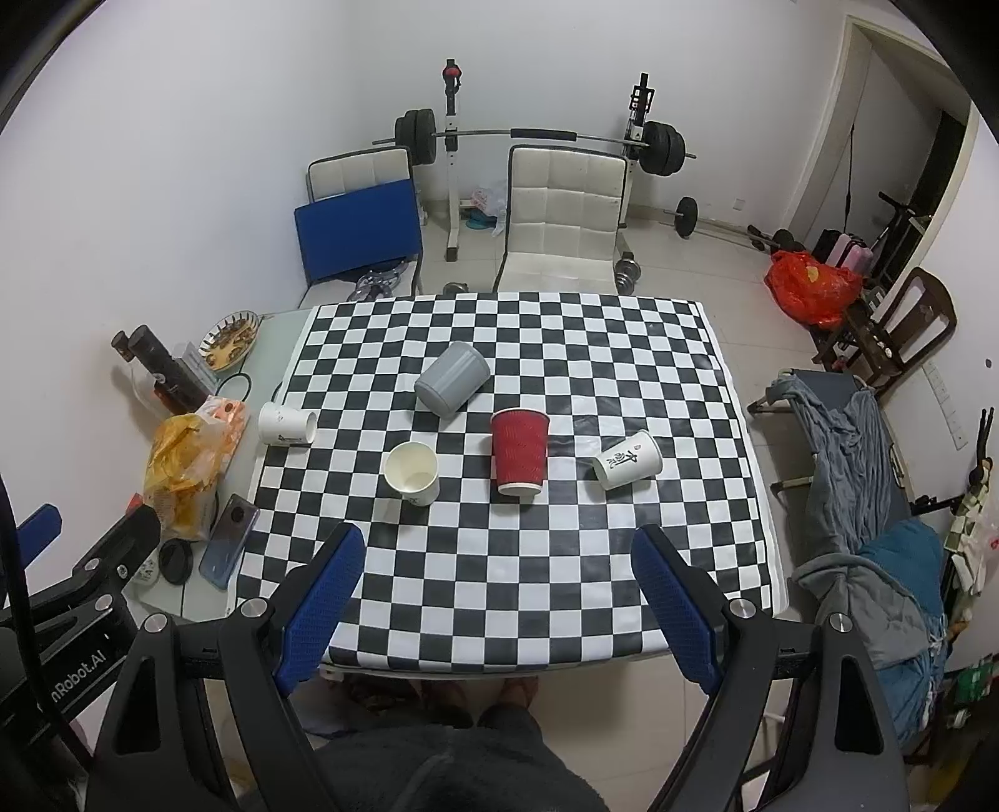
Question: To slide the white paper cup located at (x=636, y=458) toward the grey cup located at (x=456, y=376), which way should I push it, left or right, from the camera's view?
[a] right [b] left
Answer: b

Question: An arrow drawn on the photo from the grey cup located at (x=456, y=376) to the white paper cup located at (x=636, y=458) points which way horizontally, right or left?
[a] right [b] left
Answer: a

